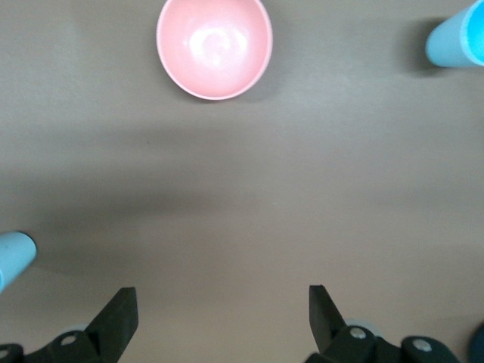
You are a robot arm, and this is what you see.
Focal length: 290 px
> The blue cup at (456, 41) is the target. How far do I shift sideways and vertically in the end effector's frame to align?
right: 256 mm; up: 200 mm
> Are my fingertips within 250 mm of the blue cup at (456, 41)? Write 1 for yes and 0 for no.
0
